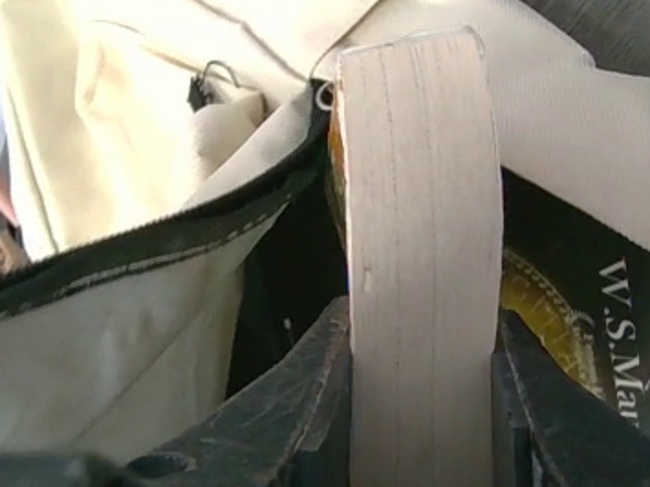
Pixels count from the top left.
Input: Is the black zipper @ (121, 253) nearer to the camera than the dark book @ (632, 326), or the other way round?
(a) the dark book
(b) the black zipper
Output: b
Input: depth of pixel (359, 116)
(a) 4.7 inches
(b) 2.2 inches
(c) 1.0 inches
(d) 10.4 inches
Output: a
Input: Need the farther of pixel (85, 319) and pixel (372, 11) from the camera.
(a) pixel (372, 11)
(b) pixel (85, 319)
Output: a
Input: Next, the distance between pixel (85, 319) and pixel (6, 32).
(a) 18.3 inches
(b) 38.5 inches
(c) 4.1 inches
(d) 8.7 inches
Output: d
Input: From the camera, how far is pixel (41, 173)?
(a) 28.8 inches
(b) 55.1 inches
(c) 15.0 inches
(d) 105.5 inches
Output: c
